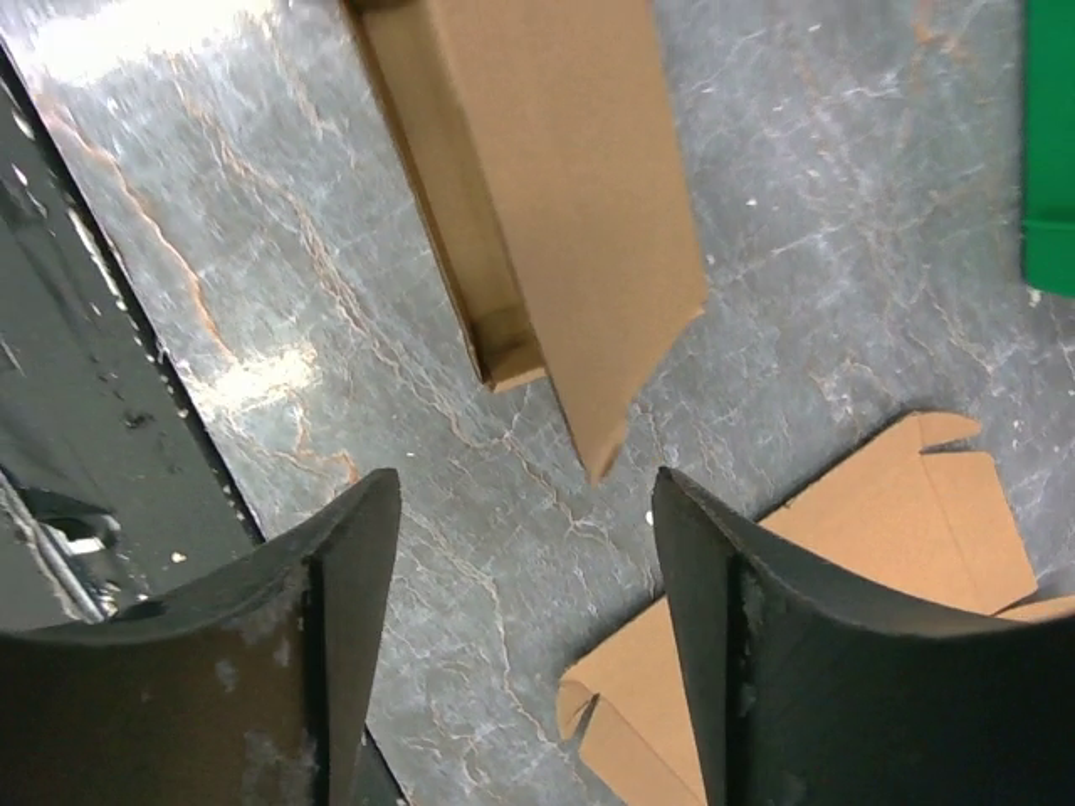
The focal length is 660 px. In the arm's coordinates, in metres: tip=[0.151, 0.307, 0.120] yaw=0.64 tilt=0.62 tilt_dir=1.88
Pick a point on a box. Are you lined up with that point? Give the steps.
Box: at (912, 512)
Where the gripper would land, going straight down: (461, 372)
Error right in the image ≈ 0.220 m
Error up in the image ≈ -0.085 m
Image right, in the arm's axes = (cos(yaw), sin(yaw)) = (cos(0.64), sin(0.64)) = (0.802, 0.597)
Image up, in the arm's axes = (-sin(yaw), cos(yaw)) = (-0.597, 0.802)
Move = error right × image right + error up × image up = 0.220 × (0.802, 0.597) + (-0.085) × (-0.597, 0.802) = (0.227, 0.063) m
New position = tip + move = (0.151, 0.307) + (0.227, 0.063) = (0.378, 0.370) m
Length of the move = √(0.227² + 0.063²) = 0.236 m
Lined up (within 0.02 m)? 0.236 ≥ 0.02, so no
